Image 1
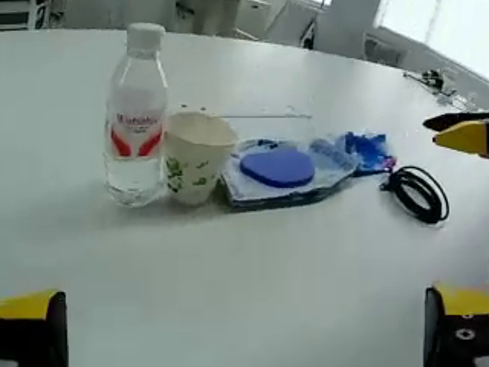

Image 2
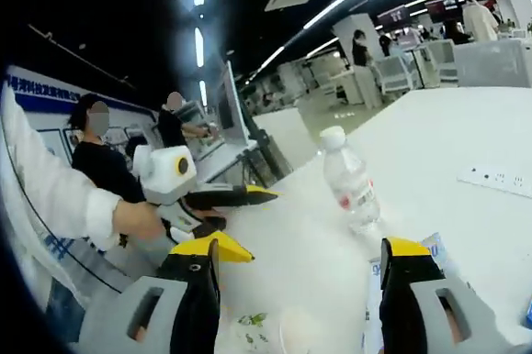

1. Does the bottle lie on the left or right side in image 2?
right
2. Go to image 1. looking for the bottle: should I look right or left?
left
